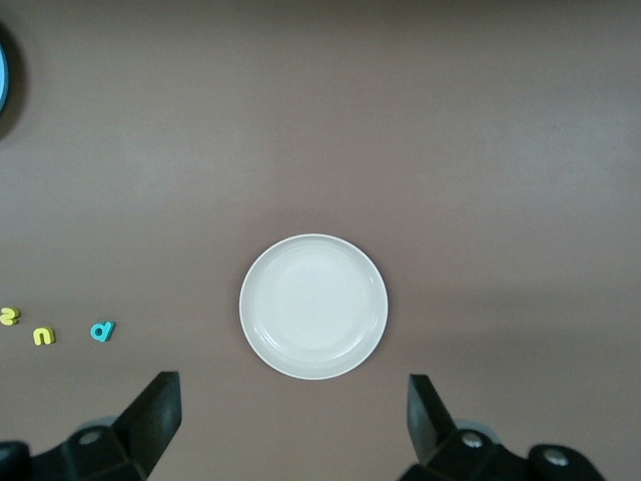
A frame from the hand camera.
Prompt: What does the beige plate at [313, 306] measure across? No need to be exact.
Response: 198 millimetres

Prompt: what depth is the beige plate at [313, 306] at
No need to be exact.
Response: 533 millimetres

